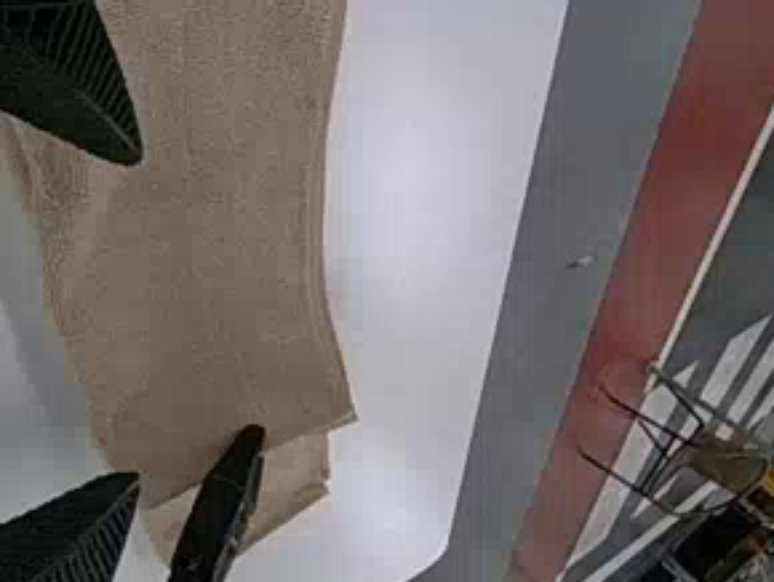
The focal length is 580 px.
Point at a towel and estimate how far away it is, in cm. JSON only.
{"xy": [182, 233], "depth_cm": 33.3}
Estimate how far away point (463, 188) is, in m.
0.463
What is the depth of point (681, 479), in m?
5.776
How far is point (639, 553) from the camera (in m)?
6.611
